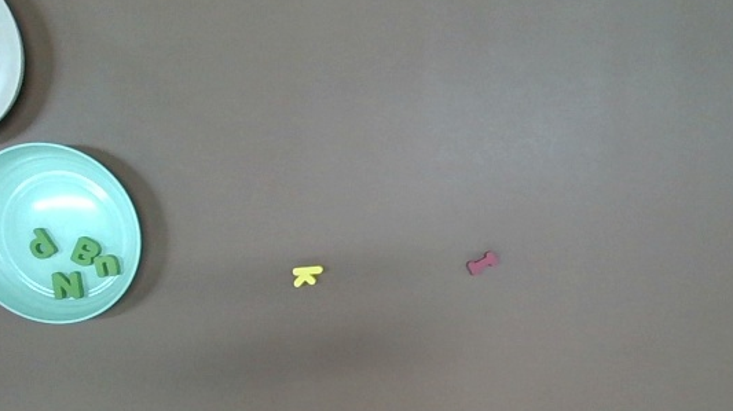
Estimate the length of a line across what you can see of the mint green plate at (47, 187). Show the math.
Physical size ≈ 19.6 cm
Opposite edges: (61, 146), (61, 323)
Size in pixels = 323 - 146 = 177 px
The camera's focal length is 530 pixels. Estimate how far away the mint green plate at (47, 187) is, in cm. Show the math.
Distance from the camera = focal length · physical size / size in pixels = 530 · 19.6 / 177 = 58.7 cm
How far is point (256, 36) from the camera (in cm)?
56.9
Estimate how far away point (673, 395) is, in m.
0.636
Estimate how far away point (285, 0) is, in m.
0.564
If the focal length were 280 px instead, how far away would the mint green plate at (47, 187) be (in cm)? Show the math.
Distance from the camera = focal length · physical size / size in pixels = 280 · 19.6 / 177 = 31.0 cm
